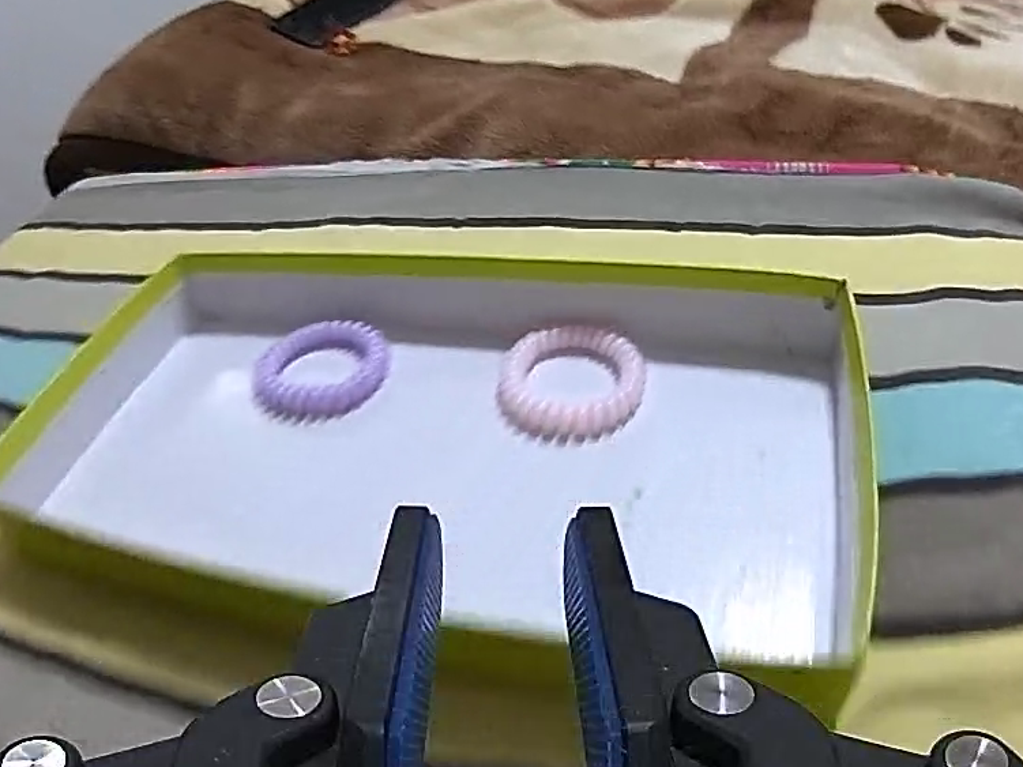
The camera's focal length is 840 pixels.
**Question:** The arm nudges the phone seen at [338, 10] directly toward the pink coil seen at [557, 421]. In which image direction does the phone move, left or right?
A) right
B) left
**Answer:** A

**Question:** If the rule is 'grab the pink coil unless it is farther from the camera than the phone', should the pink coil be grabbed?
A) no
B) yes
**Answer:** B

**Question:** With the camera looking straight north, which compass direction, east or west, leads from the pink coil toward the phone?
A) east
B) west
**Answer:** B

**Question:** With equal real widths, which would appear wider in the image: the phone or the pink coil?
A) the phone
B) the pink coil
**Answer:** B

